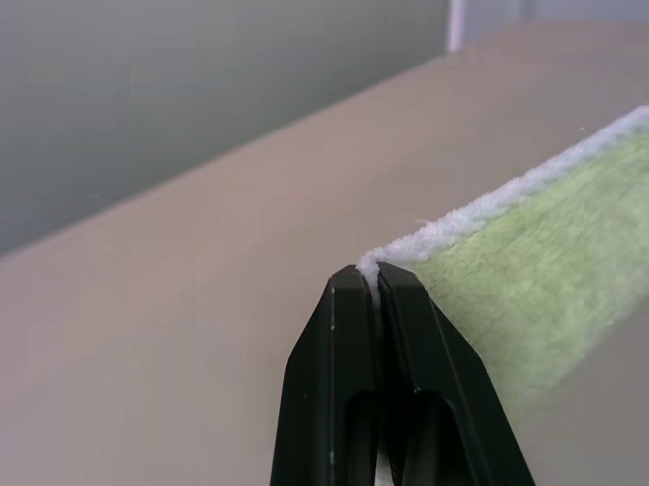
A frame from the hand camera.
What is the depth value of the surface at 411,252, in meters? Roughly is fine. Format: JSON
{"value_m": 0.09}
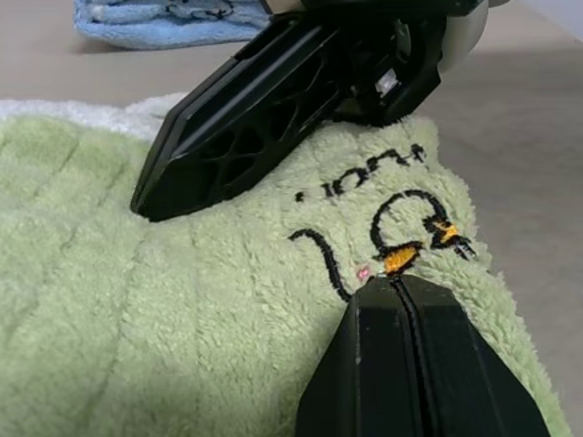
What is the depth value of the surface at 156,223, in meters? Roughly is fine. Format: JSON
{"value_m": 0.14}
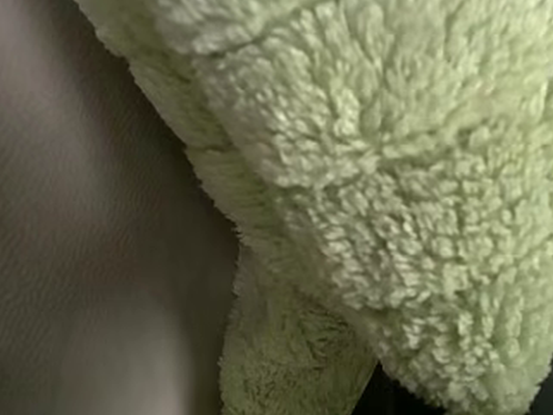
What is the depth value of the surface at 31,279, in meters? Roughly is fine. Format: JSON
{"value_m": 0.09}
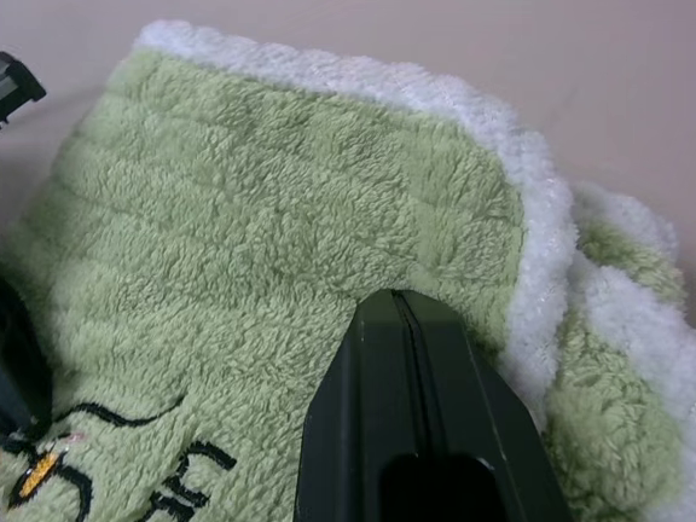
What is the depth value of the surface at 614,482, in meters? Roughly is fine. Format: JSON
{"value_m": 0.07}
